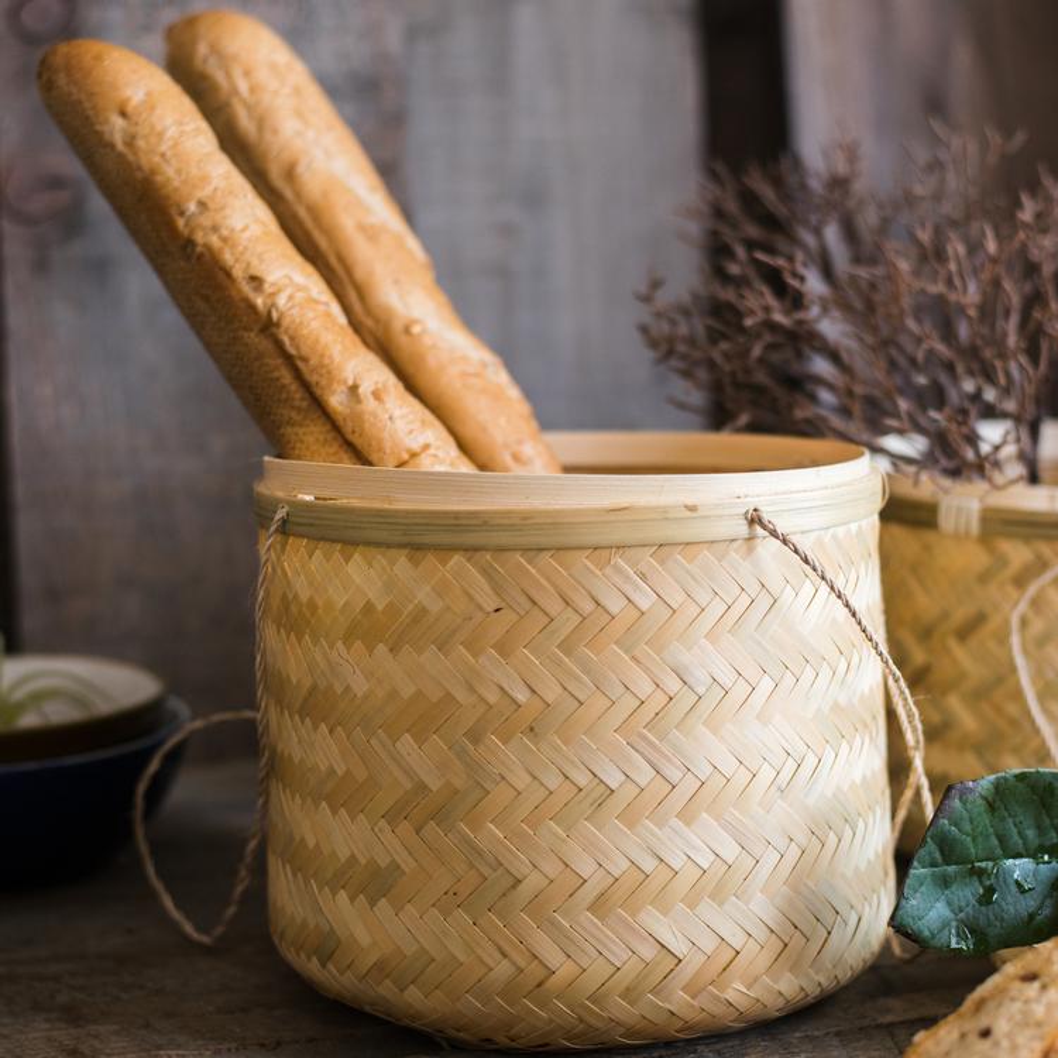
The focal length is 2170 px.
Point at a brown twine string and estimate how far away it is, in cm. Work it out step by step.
Pixel: (260, 779)
Opposite edges: (184, 931), (281, 504)
Apparent size = √((281 - 184)² + (931 - 504)²) = 438 px
True size ≈ 17.2 cm
Distance = focal length × true size / apparent size = 2170 × 17.2 / 438 = 85.2 cm
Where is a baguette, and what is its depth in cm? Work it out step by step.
Pixel: (353, 232)
Opposite edges: (192, 16), (526, 469)
Apparent size = √((526 - 192)² + (469 - 16)²) = 563 px
True size ≈ 22.0 cm
Distance = focal length × true size / apparent size = 2170 × 22.0 / 563 = 84.8 cm
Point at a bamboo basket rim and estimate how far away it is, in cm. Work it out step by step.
Pixel: (584, 495)
Opposite edges: (254, 508), (880, 478)
Apparent size = √((880 - 254)² + (508 - 478)²) = 627 px
True size ≈ 21.4 cm
Distance = focal length × true size / apparent size = 2170 × 21.4 / 627 = 74.1 cm
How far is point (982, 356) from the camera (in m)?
0.868
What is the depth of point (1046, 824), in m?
0.755
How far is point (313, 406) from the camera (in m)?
0.804
